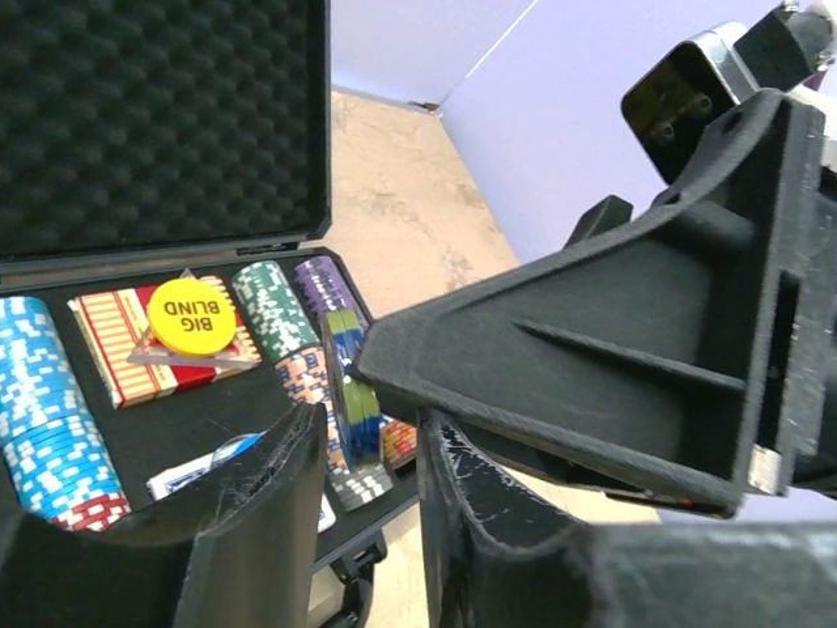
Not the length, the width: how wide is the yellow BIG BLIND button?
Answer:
Roughly 4.9 centimetres
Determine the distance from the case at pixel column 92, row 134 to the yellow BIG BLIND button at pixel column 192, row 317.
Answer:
Roughly 12.6 centimetres
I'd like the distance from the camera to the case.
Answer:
Roughly 33.0 centimetres
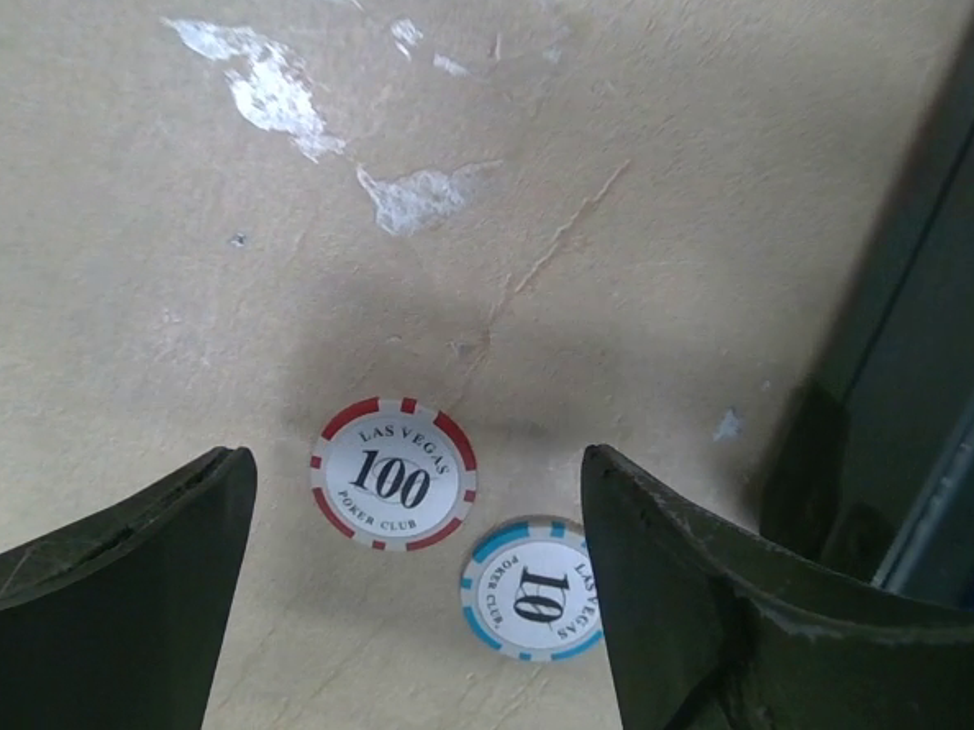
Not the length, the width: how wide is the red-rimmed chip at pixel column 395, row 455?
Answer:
Roughly 4.0 centimetres
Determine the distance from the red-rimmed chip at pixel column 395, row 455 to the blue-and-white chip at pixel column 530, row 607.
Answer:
Roughly 5.3 centimetres
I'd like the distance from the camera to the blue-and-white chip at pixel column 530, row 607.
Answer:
Roughly 17.7 centimetres
